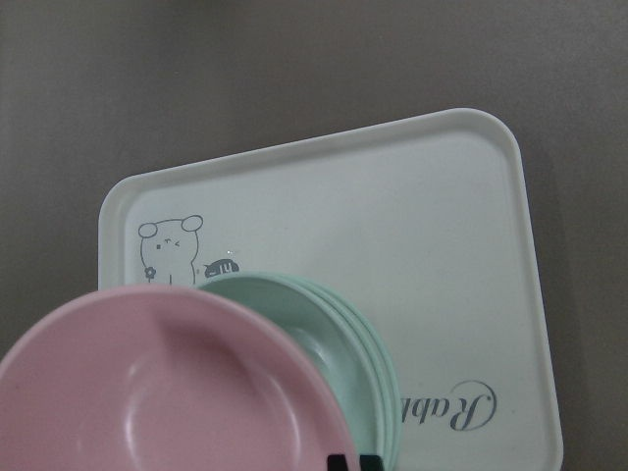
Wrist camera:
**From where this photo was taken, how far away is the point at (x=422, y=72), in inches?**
I'd say 11.5 inches.

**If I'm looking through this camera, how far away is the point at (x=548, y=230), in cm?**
The camera is 25.6 centimeters from the point at (x=548, y=230).

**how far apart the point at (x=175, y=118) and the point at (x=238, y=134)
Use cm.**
Straight line: 6.2 centimeters.

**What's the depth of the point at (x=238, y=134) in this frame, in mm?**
Roughly 337 millimeters from the viewpoint.

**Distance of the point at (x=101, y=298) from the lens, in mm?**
Roughly 175 millimeters.

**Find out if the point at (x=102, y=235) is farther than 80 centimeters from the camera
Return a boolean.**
false

